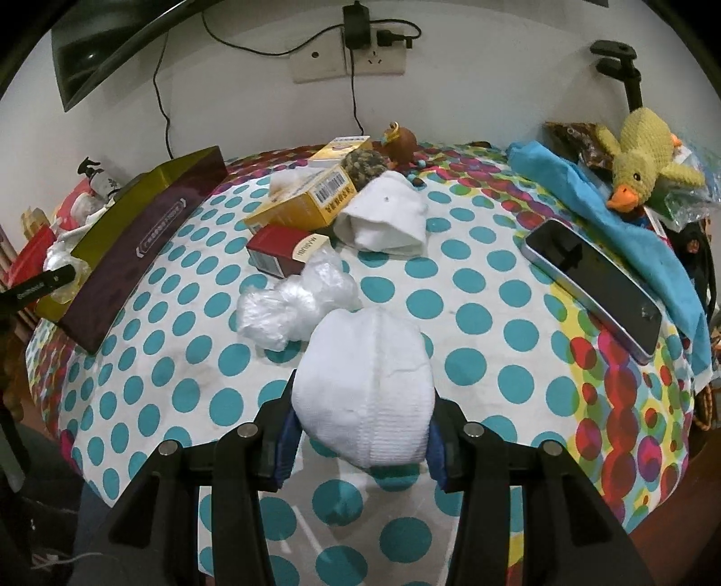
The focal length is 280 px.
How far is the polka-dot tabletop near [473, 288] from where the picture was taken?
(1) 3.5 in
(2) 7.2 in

(2) 7.2 in

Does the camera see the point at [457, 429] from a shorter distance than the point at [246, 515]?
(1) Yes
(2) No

(2) No

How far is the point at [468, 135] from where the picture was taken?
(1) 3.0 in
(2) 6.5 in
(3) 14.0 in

(3) 14.0 in

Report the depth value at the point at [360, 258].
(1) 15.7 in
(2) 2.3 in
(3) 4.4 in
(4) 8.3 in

(4) 8.3 in

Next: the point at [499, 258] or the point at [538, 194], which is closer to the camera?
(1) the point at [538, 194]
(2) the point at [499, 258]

(2) the point at [499, 258]

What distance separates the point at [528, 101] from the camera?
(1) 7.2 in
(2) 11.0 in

(2) 11.0 in

